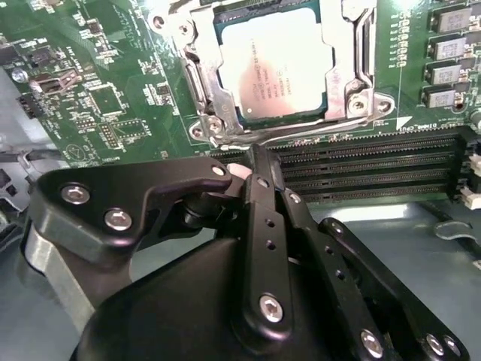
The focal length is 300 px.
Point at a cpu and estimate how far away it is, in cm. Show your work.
Location: (279, 69)
Edge pixels: (222, 81), (330, 51)
Span in the image = sqrt((330 - 222)**2 + (81 - 51)**2) = 112 px
True span ~ 4.9 cm
Depth = focal length * true span / span in the image = 300 * 4.9 / 112 = 13.1 cm
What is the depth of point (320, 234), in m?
0.102
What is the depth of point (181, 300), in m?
0.063
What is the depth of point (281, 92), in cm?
13.7
